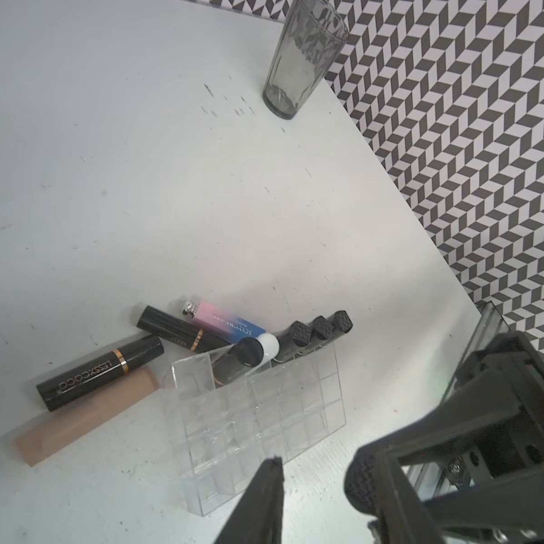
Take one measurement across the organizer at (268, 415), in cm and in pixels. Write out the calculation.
True size ≈ 18.6 cm
Edge pixels: (171, 442), (341, 399)
Size in the image = √((341 - 171)² + (442 - 399)²) = 175 px
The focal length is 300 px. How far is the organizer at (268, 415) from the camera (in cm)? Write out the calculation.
Depth = focal length · true size / size in the image = 300 · 18.6 / 175 = 31.9 cm
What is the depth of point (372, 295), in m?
0.482
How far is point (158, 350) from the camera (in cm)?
26.3
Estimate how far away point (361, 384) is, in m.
0.398
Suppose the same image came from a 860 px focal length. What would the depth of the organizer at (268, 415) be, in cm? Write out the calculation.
Depth = focal length · true size / size in the image = 860 · 18.6 / 175 = 91.4 cm
